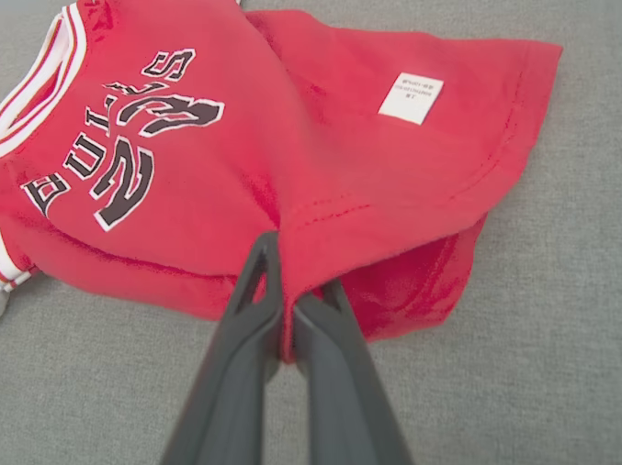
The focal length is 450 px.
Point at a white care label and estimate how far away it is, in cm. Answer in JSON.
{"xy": [414, 90], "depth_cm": 25.4}
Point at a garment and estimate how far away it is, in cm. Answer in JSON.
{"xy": [190, 133], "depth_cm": 26.1}
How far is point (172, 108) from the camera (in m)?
0.283
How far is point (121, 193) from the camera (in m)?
0.265
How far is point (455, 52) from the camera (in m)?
0.257
